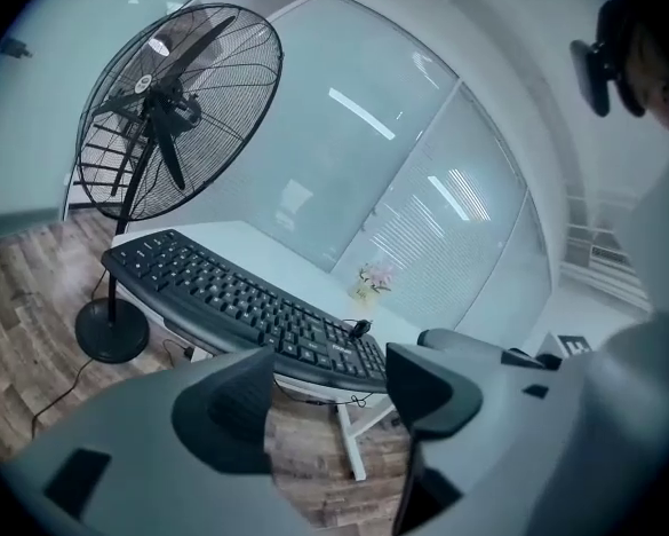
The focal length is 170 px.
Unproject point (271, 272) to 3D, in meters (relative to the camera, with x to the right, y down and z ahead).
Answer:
(-0.148, 0.010, 0.390)

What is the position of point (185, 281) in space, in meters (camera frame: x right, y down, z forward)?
(-0.162, 0.016, 0.152)

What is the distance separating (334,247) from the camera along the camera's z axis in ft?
2.536

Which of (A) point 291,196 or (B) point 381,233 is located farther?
(B) point 381,233

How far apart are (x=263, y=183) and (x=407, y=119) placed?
2.489ft

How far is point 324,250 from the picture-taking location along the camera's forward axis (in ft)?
2.521

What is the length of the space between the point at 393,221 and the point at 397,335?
50.9 cm

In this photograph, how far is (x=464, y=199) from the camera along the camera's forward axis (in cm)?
83.2

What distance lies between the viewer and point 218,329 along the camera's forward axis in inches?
5.58

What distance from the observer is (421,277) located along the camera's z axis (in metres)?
0.910

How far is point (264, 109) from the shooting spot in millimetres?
287

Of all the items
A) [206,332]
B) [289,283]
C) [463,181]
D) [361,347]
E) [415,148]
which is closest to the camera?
[206,332]

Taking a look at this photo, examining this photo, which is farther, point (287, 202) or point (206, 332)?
point (287, 202)

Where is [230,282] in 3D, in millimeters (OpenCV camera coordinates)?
(-138, 20, 207)

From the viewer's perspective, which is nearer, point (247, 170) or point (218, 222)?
point (218, 222)

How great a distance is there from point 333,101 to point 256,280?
82.4cm

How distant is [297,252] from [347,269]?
0.794ft

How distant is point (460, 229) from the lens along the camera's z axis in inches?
34.56

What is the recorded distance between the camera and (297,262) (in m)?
0.623

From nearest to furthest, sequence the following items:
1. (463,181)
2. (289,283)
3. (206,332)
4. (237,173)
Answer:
(206,332)
(289,283)
(237,173)
(463,181)

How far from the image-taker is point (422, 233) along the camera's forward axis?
0.832 metres

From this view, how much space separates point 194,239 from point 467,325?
164.8cm

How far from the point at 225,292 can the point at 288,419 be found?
994mm
